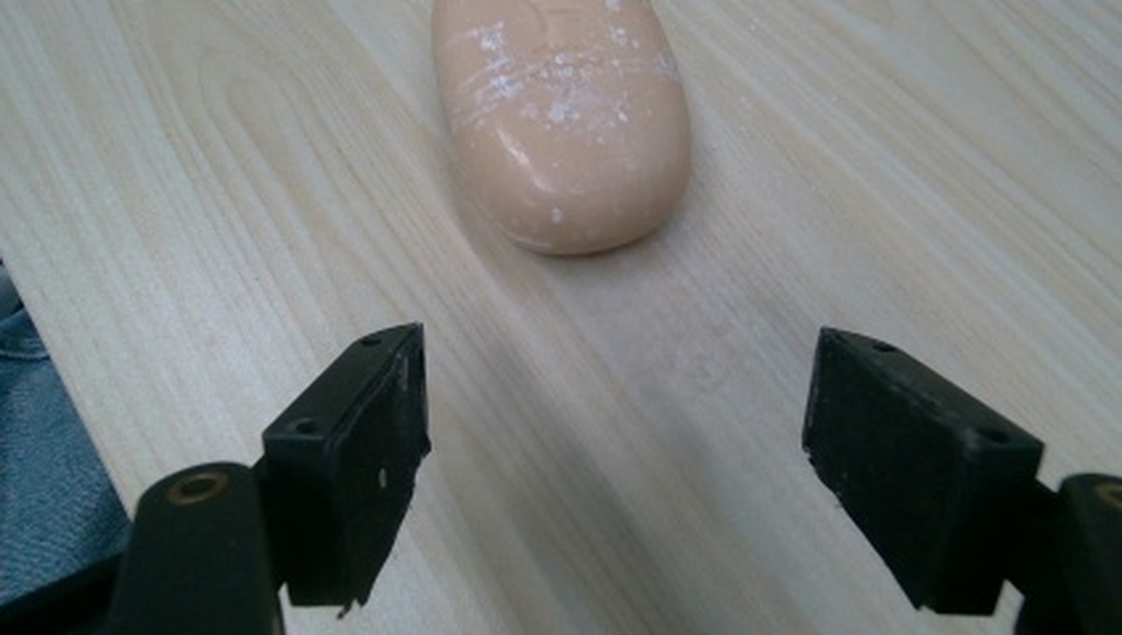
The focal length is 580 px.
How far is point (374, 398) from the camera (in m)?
0.07
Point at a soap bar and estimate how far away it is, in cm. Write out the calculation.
Location: (564, 112)
Endpoints: (451, 128), (689, 128)
Span in pixels = 689 - 451 = 238 px
Actual span ~ 5.6 cm
Depth = focal length * actual span / span in pixels = 580 * 5.6 / 238 = 13.6 cm
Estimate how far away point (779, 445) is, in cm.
13.4
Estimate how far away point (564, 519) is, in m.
0.13
